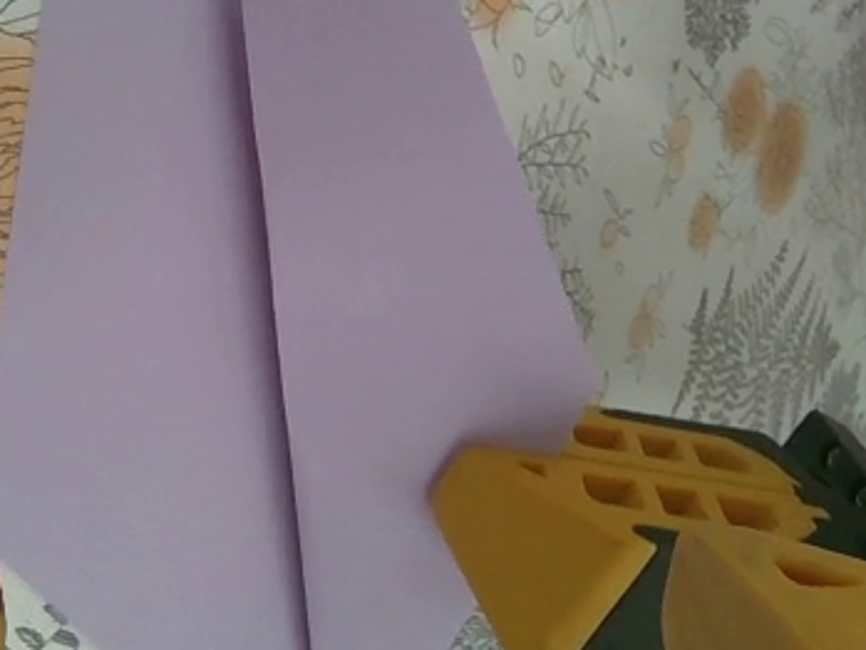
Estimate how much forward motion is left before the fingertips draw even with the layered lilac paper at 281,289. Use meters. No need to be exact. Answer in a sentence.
To be level with the layered lilac paper at 281,289, the gripper must still advance 0.09m.
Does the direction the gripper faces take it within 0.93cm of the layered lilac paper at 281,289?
no
